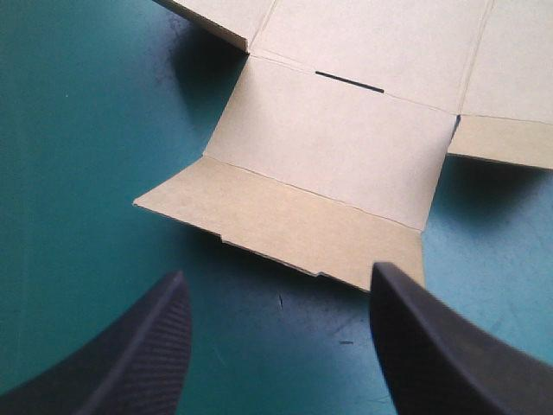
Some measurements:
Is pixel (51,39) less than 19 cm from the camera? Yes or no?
no
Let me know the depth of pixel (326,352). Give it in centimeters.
Its depth is about 28.8 cm.
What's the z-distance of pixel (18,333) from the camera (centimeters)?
Maybe 30.8 cm.
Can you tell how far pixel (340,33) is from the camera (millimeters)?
About 373 mm from the camera.
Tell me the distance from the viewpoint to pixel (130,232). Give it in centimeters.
I'd estimate 32.7 cm.
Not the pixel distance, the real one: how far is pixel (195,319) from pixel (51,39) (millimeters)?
That's roughly 288 mm.
